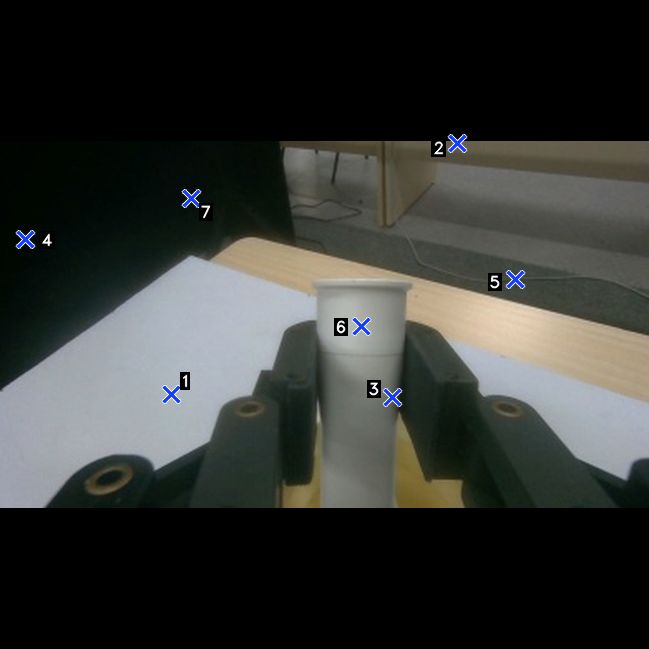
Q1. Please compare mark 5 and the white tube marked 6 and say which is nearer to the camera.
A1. The white tube marked 6.

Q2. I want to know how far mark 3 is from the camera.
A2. Mark 3 sits about 0.086 m away.

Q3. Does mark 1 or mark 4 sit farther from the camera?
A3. Farther: mark 4

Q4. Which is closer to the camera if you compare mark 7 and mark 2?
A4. mark 7

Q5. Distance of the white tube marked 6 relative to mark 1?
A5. I get 0.288 m.

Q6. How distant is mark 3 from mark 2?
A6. roughly 1.562 m

